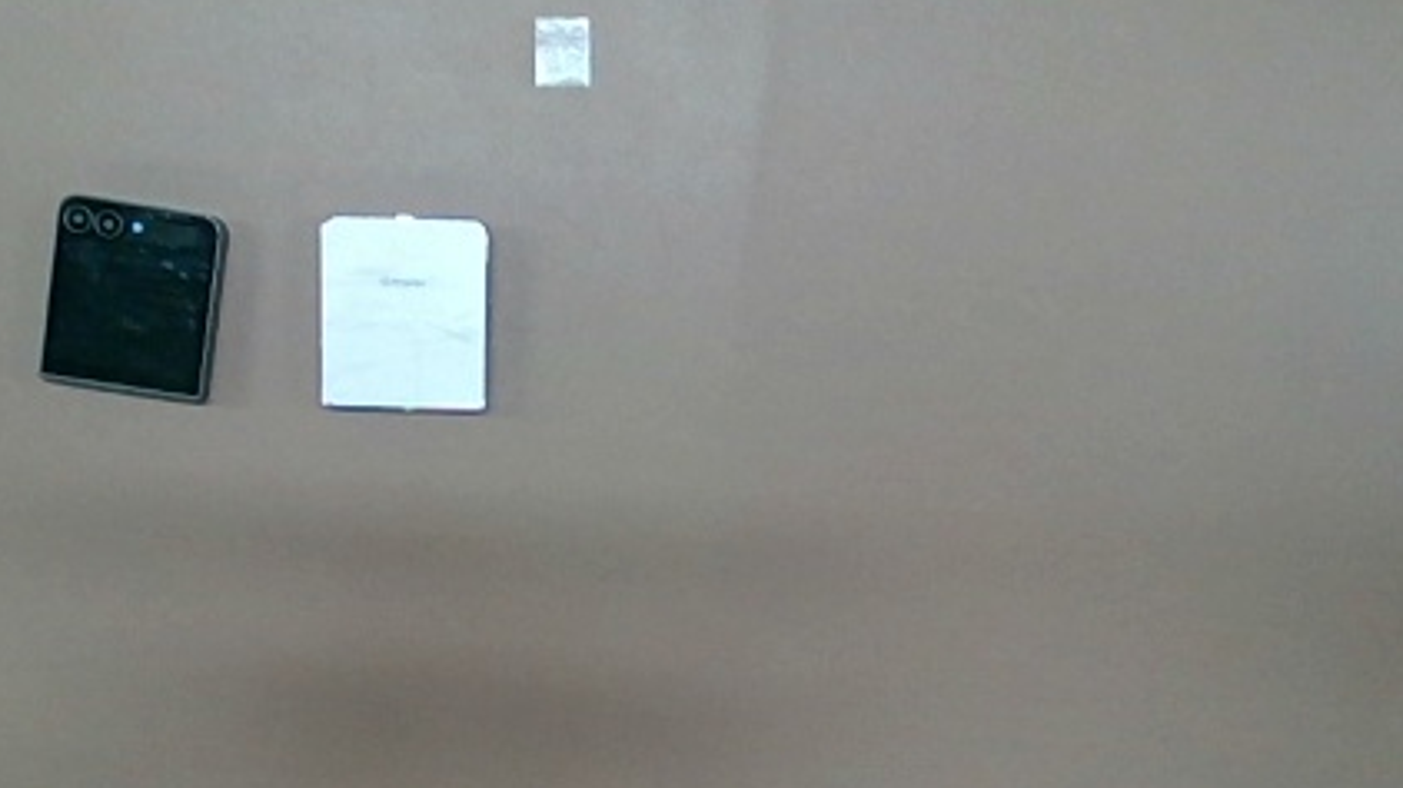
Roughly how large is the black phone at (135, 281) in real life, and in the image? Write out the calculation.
True span ≈ 8.1 cm
Opposite edges: (122, 389), (145, 208)
Span in the image = √((145 - 122)² + (389 - 208)²) = 182 px
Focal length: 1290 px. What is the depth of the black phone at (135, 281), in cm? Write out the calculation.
Depth = focal length × true span / span in the image = 1290 × 8.1 / 182 = 57.4 cm
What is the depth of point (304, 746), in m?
0.618
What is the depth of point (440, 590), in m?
0.610
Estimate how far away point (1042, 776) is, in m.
0.641
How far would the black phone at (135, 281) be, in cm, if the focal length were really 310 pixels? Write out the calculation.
Depth = focal length × true span / span in the image = 310 × 8.1 / 182 = 13.8 cm
